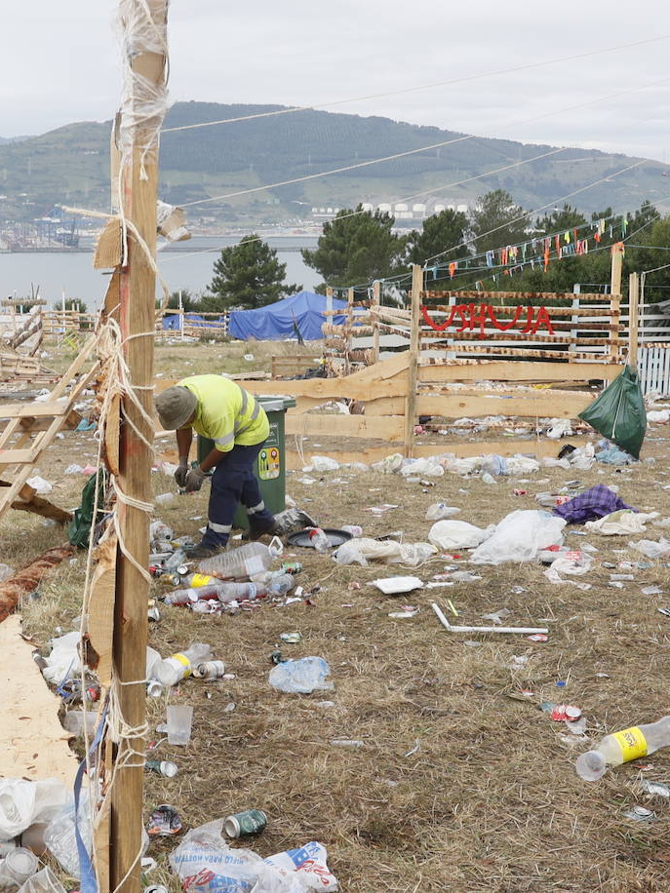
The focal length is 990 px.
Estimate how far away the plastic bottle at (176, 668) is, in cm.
477.7
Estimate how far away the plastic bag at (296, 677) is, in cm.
476.2
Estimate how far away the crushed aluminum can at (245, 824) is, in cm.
339.8
